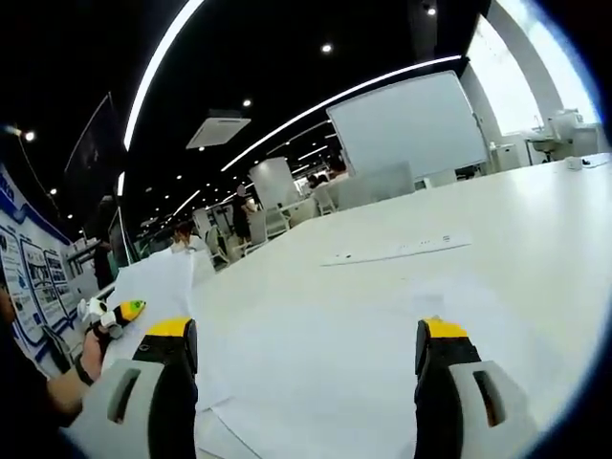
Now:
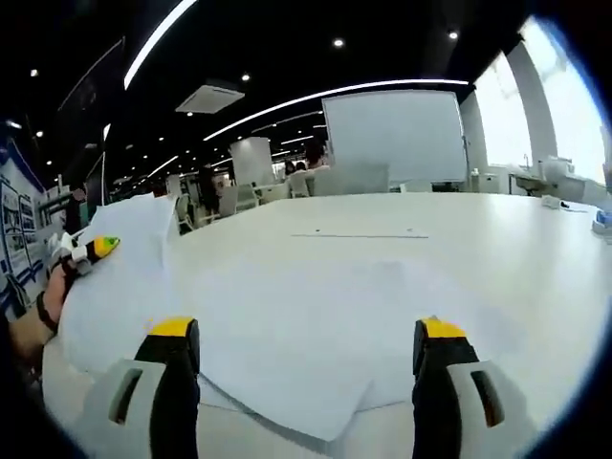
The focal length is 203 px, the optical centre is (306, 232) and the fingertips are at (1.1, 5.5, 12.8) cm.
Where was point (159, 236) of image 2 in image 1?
[182, 294]
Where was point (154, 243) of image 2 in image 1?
[178, 301]
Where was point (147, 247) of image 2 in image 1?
[172, 305]
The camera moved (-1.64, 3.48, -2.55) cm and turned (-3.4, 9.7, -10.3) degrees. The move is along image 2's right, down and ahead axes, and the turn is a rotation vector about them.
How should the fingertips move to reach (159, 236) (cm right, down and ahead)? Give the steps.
In image 1: (182, 294)
Lens distortion: too large to triangulate
Estimated depth ≈ 24.3 cm
Right of the camera ≈ -21.9 cm
Down from the camera ≈ 0.6 cm
From the fingertips = (right, down, depth) - fingertips = (-21.9, 0.6, 24.3) - (1.1, 5.5, 12.8) = (-23.0, -4.9, 11.5) cm
Would closing now pinch that exact spot? no
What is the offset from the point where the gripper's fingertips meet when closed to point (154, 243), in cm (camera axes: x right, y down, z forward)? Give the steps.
In image 1: (178, 301)
Lens distortion: too large to triangulate
Estimated depth ≈ 23.4 cm
Right of the camera ≈ -22.2 cm
Down from the camera ≈ 1.6 cm
From the fingertips = (right, down, depth) - fingertips = (-22.2, 1.6, 23.4) - (1.1, 5.5, 12.8) = (-23.3, -3.9, 10.6) cm
Would closing now pinch that exact spot? no
